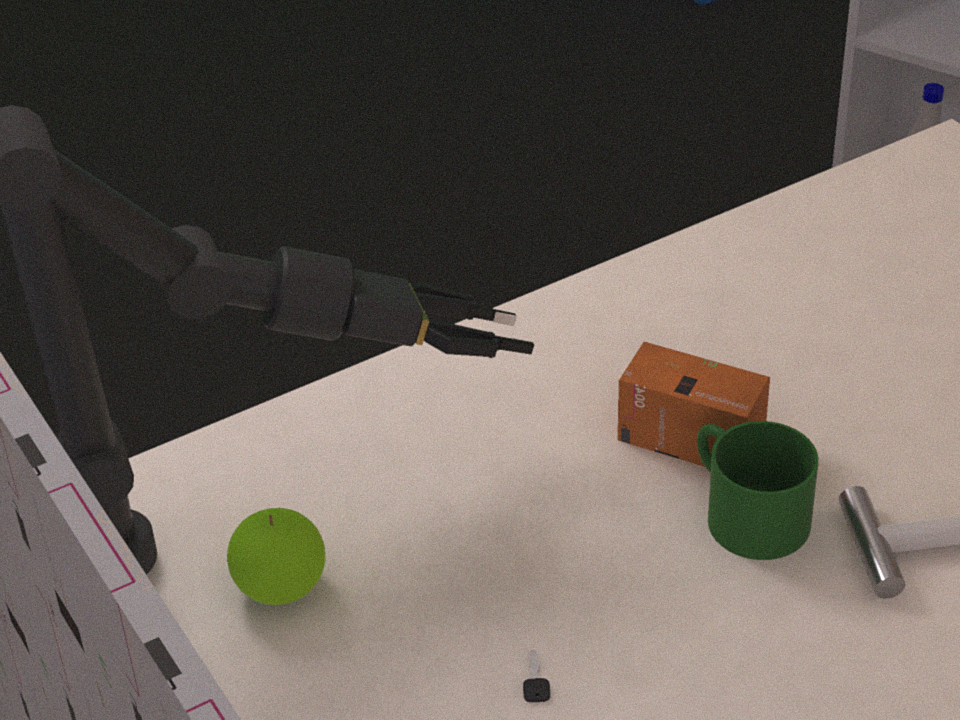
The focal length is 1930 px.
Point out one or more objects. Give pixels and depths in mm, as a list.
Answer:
- mug [764,469]: 1722 mm
- key [535,682]: 1573 mm

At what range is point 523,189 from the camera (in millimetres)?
3652

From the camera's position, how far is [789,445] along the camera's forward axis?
1691 mm

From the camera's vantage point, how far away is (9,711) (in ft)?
5.352

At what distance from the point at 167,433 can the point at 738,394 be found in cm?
163.0

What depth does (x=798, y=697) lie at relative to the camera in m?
1.558

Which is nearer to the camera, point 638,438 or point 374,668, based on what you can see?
point 374,668

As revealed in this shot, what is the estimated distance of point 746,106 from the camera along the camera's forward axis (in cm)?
384.0

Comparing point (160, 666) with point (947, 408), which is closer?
point (160, 666)

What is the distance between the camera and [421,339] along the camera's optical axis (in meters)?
1.631

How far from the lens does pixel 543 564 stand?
66.03 inches

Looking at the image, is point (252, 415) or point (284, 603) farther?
point (252, 415)

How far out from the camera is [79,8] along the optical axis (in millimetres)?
4214

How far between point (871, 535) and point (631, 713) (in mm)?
273

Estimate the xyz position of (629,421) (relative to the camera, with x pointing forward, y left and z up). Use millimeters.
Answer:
(1769, -137, -56)

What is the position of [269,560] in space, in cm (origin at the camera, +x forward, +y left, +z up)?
(160.1, 17.5, -16.7)

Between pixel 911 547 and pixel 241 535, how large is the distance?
0.574 metres

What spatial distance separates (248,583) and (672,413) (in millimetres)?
412
